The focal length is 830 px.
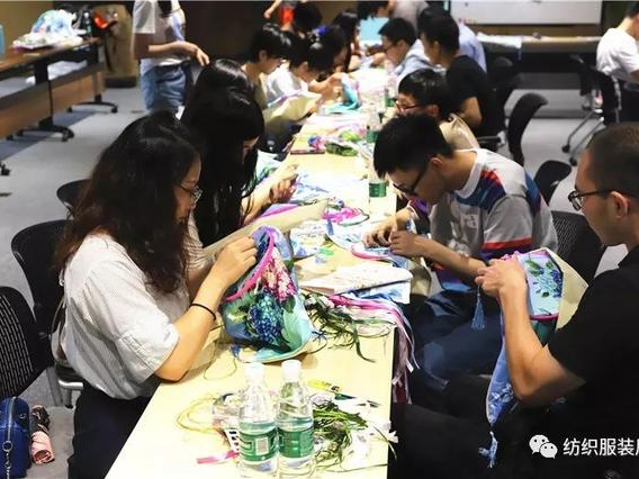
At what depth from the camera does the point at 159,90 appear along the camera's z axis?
215 inches

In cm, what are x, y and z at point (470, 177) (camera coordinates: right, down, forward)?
(48, -20, 260)

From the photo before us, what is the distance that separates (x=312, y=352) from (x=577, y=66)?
297 inches

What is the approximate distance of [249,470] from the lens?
1.52 metres

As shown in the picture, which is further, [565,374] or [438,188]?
[438,188]

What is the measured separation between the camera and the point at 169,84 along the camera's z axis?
17.8 feet

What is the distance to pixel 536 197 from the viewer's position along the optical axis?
8.57 ft

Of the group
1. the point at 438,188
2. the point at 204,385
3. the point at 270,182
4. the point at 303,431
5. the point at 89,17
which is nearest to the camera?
the point at 303,431

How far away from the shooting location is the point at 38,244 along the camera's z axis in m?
2.61

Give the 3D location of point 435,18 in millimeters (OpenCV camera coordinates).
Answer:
(767, -1456, 5448)

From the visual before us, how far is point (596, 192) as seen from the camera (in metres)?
1.74

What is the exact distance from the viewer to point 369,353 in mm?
2004

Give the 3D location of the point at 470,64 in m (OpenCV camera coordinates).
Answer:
(0.93, -1.07, 5.07)

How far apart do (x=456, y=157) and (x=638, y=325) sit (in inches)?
45.4

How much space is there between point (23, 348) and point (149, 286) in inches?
22.6

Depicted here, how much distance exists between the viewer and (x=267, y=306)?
1.97 m

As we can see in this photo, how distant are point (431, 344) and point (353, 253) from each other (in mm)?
385

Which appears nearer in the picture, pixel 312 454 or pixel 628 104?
pixel 312 454

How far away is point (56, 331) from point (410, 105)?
7.31 ft

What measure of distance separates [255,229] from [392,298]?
442 mm

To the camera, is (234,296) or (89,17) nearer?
(234,296)

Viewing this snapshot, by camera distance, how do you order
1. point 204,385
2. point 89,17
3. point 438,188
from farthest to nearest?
point 89,17 > point 438,188 > point 204,385

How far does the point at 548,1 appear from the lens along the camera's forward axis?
1061 cm
